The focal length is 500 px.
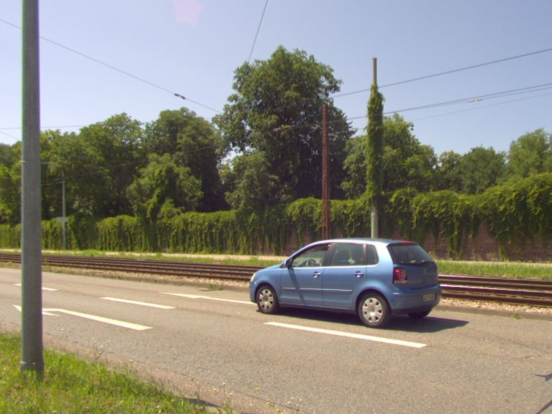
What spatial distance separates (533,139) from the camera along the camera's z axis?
221 ft

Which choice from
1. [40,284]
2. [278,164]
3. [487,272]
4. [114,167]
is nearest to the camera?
[487,272]

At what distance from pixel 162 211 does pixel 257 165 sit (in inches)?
441

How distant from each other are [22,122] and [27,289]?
12.0 m

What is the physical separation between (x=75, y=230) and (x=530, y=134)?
58.3 meters

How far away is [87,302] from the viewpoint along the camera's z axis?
458 inches

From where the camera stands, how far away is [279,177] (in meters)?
33.8

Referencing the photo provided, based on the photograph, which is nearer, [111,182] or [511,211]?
[511,211]

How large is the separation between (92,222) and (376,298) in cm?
4436

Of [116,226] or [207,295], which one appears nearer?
[207,295]

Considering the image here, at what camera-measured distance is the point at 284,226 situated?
100ft

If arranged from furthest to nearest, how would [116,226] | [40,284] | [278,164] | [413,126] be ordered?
[116,226], [278,164], [413,126], [40,284]

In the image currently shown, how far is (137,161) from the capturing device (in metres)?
53.3

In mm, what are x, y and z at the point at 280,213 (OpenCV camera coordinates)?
(335, 401, 30670)

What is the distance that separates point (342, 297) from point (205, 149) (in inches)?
1751

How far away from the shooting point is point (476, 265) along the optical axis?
7.06m

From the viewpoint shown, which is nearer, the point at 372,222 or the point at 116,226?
the point at 372,222

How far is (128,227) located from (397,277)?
38211 millimetres

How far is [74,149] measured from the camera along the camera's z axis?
49.3 meters

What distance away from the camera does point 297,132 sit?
34049 mm

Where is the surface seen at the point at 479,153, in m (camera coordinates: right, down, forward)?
(32.34, -8.26, 77.73)

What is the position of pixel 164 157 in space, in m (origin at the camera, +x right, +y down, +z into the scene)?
(-10.12, -4.34, 46.12)

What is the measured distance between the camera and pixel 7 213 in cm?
6275
